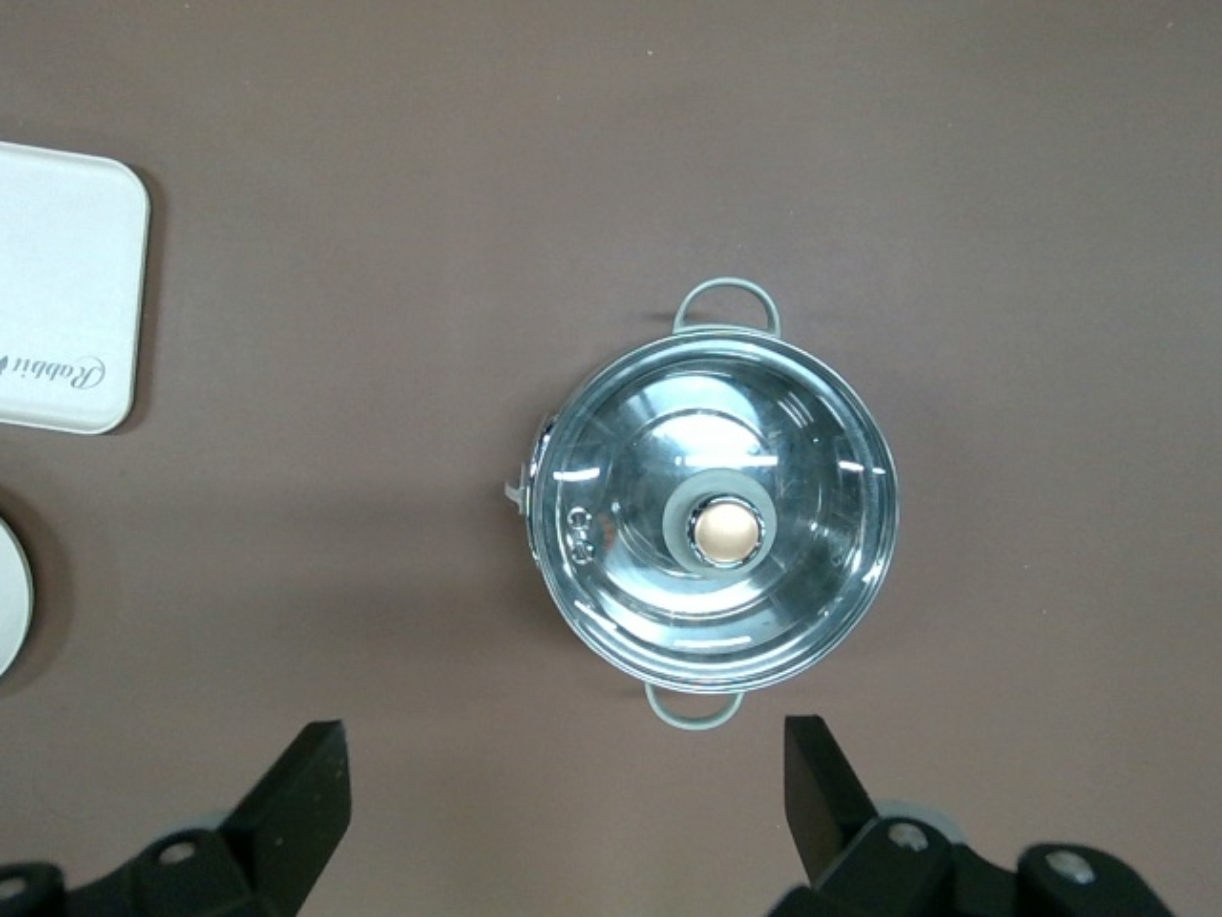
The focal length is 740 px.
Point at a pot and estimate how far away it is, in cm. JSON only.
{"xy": [718, 511], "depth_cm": 47.3}
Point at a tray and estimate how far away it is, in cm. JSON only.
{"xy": [67, 287], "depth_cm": 59.1}
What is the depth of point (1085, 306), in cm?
59.9
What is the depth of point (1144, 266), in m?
0.596
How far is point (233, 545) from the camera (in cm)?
61.5
